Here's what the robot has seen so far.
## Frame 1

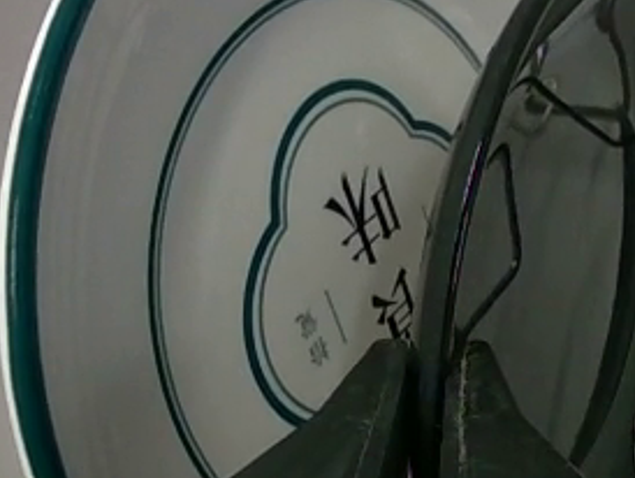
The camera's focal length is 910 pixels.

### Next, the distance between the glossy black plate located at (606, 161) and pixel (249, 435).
8.6 cm

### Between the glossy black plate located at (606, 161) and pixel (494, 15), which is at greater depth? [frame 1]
pixel (494, 15)

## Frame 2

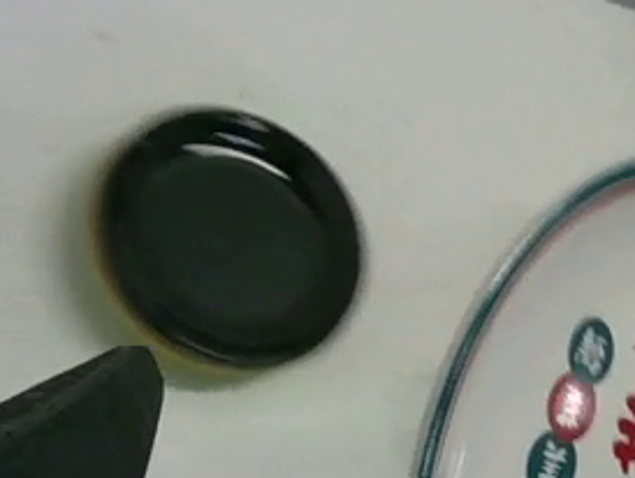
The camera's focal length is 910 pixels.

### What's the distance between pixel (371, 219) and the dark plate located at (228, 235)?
11.7 cm

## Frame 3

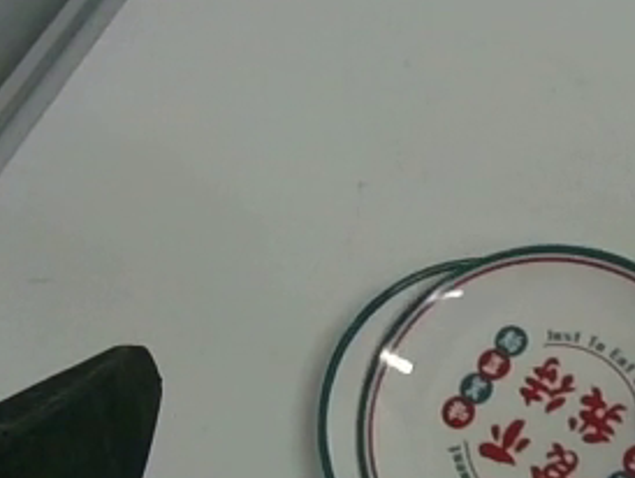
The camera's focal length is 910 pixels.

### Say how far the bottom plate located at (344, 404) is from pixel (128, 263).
13.2 cm

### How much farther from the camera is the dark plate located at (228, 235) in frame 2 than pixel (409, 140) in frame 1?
32.4 cm

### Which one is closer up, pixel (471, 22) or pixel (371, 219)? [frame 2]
pixel (371, 219)

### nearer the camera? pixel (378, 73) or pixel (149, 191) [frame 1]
pixel (149, 191)

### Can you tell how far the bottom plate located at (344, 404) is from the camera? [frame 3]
44.2 cm

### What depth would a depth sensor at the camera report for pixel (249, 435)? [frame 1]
16.2 cm

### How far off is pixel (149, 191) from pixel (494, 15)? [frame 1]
10.2 cm

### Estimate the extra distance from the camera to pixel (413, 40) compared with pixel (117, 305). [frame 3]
8.6 cm

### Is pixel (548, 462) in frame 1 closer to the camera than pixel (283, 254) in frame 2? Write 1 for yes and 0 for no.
1

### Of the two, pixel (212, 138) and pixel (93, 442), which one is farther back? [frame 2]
pixel (212, 138)

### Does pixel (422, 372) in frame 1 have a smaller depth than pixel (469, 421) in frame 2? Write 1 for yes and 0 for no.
1

